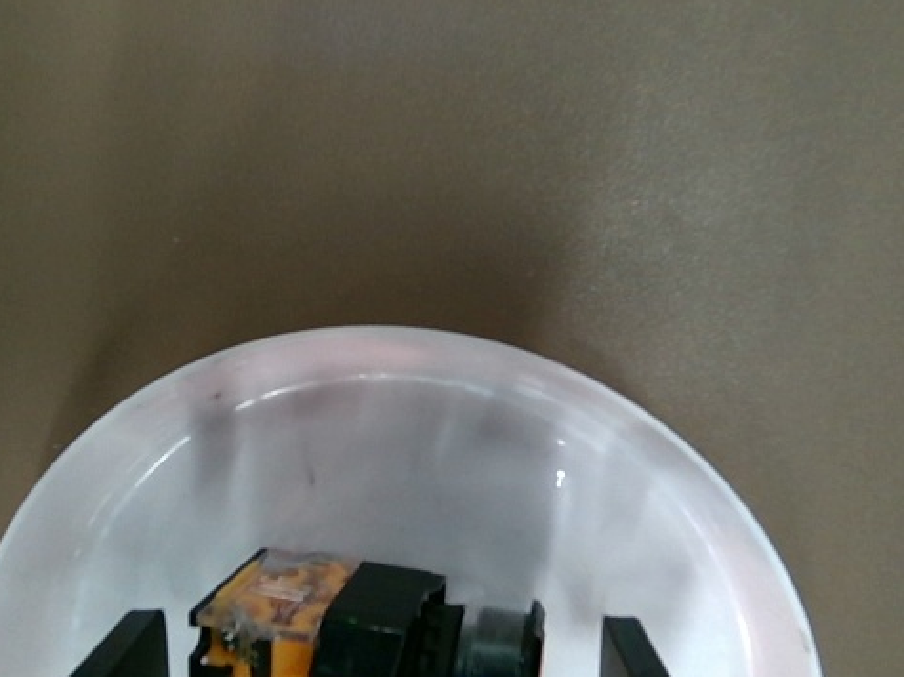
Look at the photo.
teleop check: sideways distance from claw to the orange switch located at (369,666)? Left by 0.1 in.
